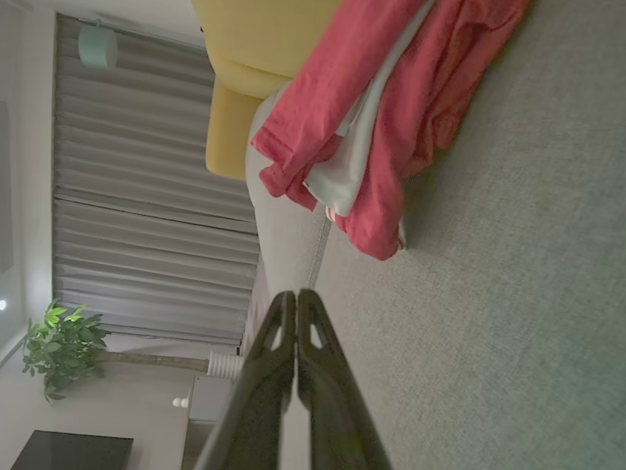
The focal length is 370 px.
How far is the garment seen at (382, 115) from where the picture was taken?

0.20 meters.

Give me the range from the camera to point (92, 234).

3.53 meters.

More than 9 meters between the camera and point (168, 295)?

No.

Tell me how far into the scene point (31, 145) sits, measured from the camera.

3.18 meters.

